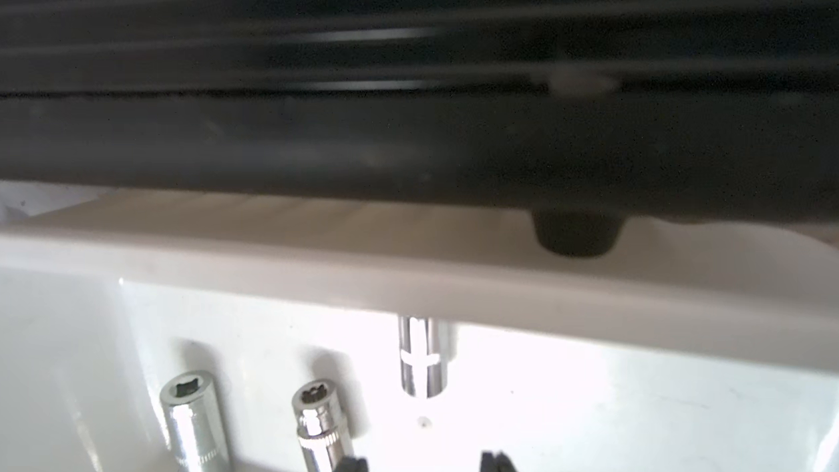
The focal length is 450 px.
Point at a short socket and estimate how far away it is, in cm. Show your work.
Pixel: (316, 402)
Opposite edges: (297, 436), (347, 422)
Span in pixels = sqrt((347 - 297)^2 + (436 - 422)^2) = 52 px
Real span: about 1.6 cm
Depth = focal length * real span / span in pixels = 450 * 1.6 / 52 = 13.8 cm
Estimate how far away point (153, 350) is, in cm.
16.4
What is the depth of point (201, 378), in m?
0.159
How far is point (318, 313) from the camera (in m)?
0.140
